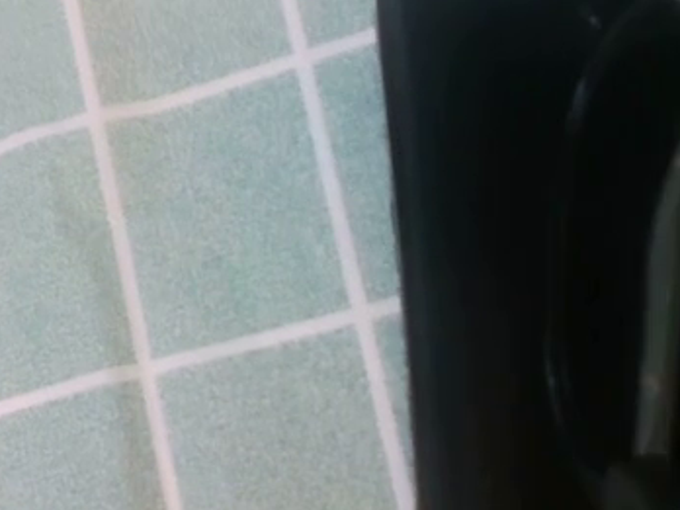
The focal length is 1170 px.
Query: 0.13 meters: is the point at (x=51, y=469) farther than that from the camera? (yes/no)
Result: yes
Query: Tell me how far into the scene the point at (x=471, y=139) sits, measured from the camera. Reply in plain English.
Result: The image puts the point at (x=471, y=139) at a depth of 0.166 meters.
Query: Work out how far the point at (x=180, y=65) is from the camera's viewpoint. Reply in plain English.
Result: Looking through the camera, the point at (x=180, y=65) is about 0.216 meters away.
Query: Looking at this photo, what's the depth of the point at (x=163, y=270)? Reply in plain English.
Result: The point at (x=163, y=270) is at a depth of 0.208 meters.
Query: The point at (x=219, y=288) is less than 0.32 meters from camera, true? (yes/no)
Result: yes
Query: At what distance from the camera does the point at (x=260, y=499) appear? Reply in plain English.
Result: The estimated depth of the point at (x=260, y=499) from the camera is 0.195 meters.
